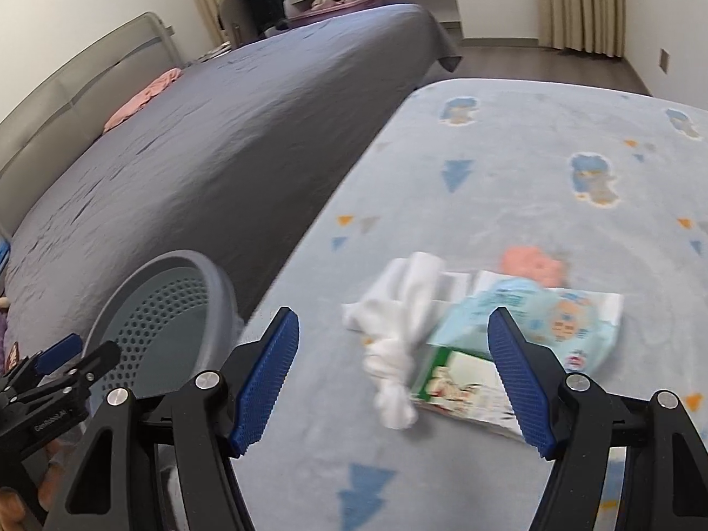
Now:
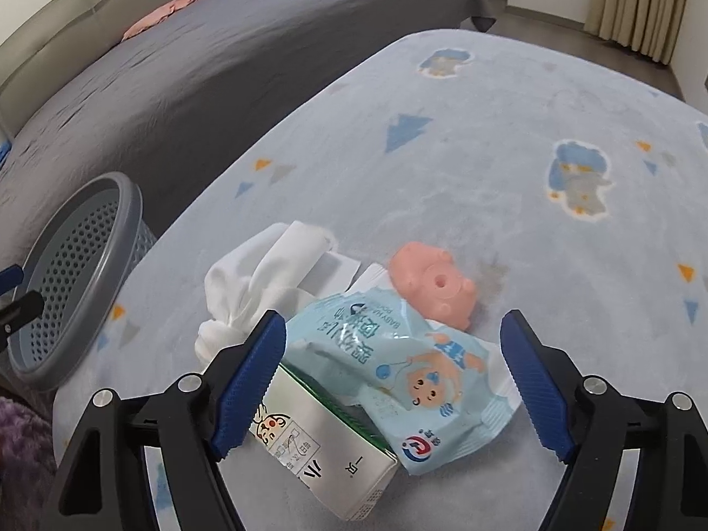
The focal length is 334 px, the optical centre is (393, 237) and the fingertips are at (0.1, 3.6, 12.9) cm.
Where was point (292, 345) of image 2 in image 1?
[462, 333]
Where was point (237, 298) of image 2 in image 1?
[397, 317]
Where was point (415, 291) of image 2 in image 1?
[528, 275]
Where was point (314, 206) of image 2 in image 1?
[413, 243]
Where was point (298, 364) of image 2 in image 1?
[469, 345]
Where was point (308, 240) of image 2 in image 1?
[431, 264]
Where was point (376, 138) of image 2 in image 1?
[437, 183]
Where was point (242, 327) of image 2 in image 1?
[408, 337]
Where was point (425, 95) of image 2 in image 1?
[459, 142]
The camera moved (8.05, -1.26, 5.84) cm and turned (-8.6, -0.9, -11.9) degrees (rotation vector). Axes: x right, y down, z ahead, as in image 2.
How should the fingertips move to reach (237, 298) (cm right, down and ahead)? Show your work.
Same point in image 1: (397, 317)
Lens distortion: too large to triangulate
Estimated depth ~ 15.7 cm
Right of the camera ~ -8.1 cm
Down from the camera ~ 3.1 cm
Offset = (right, down, depth) - fingertips = (-8.1, 3.1, 15.7) - (0.1, 3.6, 12.9) = (-8.2, -0.5, 2.8) cm
Between the fingers? no
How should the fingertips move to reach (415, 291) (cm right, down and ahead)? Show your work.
Same point in image 1: (528, 275)
Lens distortion: too large to triangulate
Estimated depth ~ 15.7 cm
Right of the camera = (x - centre x) * depth / focal length = (415 - 393) * 15.7 / 334 = 1.0 cm
Down from the camera = (y - centre y) * depth / focal length = (291 - 237) * 15.7 / 334 = 2.5 cm
Offset = (right, down, depth) - fingertips = (1.0, 2.5, 15.7) - (0.1, 3.6, 12.9) = (0.9, -1.1, 2.8) cm
Between the fingers? no
